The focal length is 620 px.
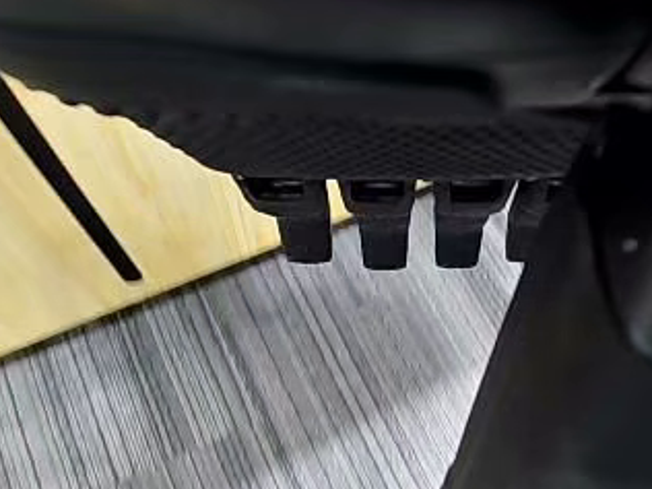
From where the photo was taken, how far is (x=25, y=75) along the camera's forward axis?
6.8cm

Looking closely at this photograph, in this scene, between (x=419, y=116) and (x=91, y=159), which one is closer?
(x=419, y=116)

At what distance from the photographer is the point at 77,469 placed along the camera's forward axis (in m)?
0.617

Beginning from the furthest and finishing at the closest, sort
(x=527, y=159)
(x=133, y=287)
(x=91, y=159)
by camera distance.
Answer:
(x=133, y=287) > (x=91, y=159) > (x=527, y=159)

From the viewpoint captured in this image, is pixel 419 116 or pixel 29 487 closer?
pixel 419 116

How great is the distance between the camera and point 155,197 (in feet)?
1.689

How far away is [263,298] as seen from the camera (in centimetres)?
68.9

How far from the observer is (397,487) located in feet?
1.888

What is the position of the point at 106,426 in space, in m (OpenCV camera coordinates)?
(-0.215, 0.182, 0.636)

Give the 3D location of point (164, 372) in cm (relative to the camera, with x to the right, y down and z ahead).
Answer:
(-16.4, 13.3, 65.8)

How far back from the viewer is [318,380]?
637mm

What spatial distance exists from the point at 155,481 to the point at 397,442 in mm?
234

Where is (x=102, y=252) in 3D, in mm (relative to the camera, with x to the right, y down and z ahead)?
(-177, 10, 539)

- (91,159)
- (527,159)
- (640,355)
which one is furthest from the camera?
(91,159)

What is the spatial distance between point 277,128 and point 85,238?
477 mm

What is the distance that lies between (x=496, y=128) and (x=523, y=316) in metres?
0.021

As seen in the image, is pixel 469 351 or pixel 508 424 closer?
pixel 508 424

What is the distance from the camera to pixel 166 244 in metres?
0.566

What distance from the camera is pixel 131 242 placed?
0.545 meters

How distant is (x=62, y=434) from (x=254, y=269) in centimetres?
24.9

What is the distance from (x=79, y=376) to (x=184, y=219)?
0.233 meters

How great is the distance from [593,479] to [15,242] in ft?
1.644

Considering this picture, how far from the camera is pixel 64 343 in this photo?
2.242ft
